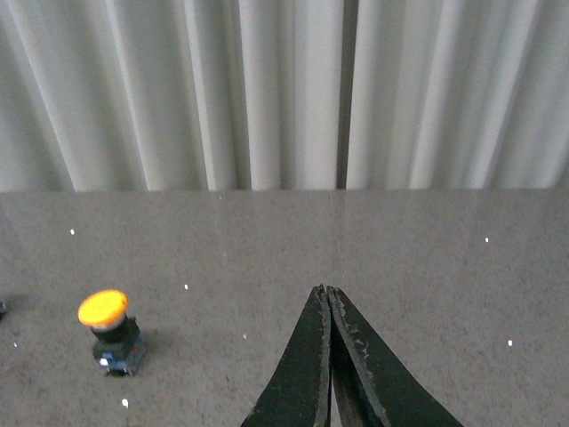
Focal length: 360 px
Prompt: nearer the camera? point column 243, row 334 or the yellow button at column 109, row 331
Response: yellow button at column 109, row 331

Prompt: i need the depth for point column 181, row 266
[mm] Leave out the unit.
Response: 465

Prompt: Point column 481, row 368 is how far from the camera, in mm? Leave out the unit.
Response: 330

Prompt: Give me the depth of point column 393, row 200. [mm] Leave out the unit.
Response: 617

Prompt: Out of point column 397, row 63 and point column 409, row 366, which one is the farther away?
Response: point column 397, row 63

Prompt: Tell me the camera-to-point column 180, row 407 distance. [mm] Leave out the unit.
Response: 299

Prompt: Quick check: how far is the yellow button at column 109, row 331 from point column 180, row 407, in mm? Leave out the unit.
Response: 89

